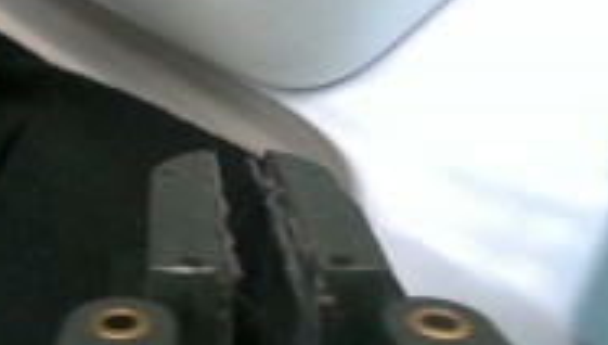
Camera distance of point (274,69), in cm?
Approximately 19.0 cm.

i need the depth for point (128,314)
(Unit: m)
Approximately 0.067 m.

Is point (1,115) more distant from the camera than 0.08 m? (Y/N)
Y.

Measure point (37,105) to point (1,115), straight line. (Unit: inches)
Approximately 0.3 in.

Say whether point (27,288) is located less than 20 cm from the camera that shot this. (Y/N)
Y.

